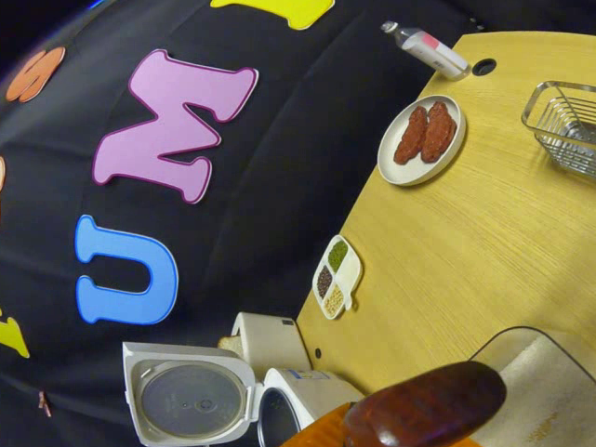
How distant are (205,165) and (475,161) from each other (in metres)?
0.538

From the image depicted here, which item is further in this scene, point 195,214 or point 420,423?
point 195,214

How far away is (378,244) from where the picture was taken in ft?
1.718

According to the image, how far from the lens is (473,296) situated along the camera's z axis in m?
0.302

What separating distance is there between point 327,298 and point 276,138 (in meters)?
0.422

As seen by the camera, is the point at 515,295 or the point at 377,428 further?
the point at 515,295

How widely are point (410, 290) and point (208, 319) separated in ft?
1.864

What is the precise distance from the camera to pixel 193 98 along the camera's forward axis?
0.577 meters

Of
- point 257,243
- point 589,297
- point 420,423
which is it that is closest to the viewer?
point 420,423

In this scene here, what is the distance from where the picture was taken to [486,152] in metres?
0.354

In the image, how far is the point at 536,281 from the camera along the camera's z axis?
23.1cm

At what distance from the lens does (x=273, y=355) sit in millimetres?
589

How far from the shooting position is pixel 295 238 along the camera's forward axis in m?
0.753

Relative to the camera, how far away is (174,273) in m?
0.691

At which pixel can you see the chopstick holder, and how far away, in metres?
[588, 132], 0.191 metres

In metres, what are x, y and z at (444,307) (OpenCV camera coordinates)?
(0.191, 0.122, 0.339)

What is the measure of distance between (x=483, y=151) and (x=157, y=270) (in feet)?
2.410

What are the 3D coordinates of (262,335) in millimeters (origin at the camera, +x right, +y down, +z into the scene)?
(-91, 281, 632)
